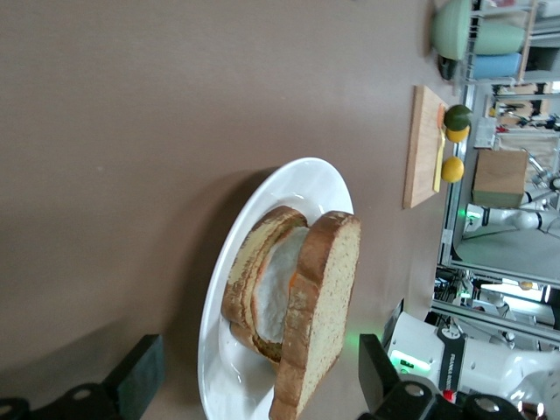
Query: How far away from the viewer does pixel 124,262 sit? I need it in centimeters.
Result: 17.2 cm
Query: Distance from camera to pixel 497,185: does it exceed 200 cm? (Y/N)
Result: Y
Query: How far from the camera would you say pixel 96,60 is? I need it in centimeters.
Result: 14.6 cm
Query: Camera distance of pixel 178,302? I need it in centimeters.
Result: 20.8 cm
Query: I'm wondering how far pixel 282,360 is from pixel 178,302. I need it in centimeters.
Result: 7.9 cm
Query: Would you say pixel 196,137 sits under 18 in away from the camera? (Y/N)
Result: Y
